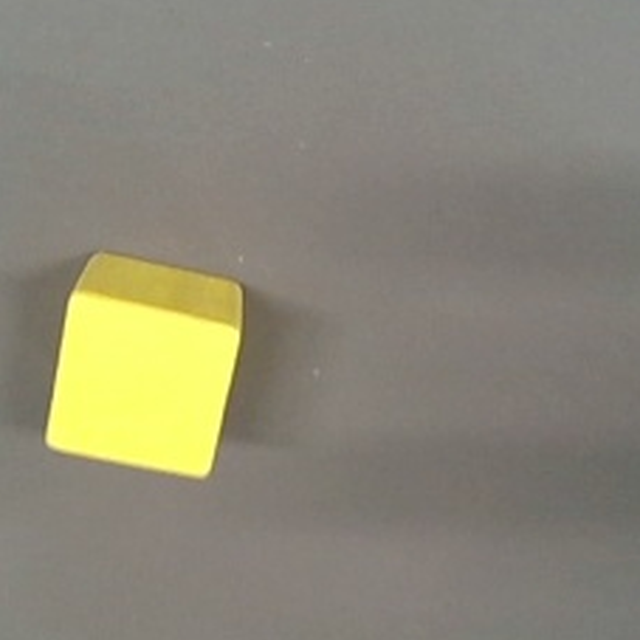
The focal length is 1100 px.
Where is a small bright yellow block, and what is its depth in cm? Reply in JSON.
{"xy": [153, 331], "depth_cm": 30.8}
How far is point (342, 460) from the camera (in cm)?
37.9
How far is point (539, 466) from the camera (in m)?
0.38
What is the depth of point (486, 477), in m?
0.39
